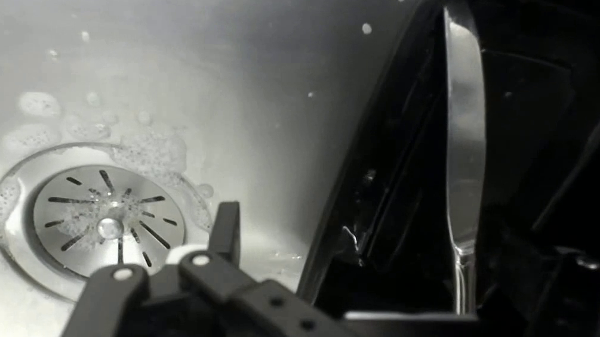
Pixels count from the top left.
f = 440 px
I'd like the distance from the camera to the spot at column 230, row 309.
~0.094 m
What's the depth of the spot at column 177, row 5 in this frame?
~0.176 m
What's the distance to the spot at column 200, row 177 from the camera position?
~0.221 m
is the spot at column 577, row 154 nearer to camera compared to the spot at column 577, row 259
Return a boolean.
False
Quick one: depth of the spot at column 397, row 95?
~0.196 m
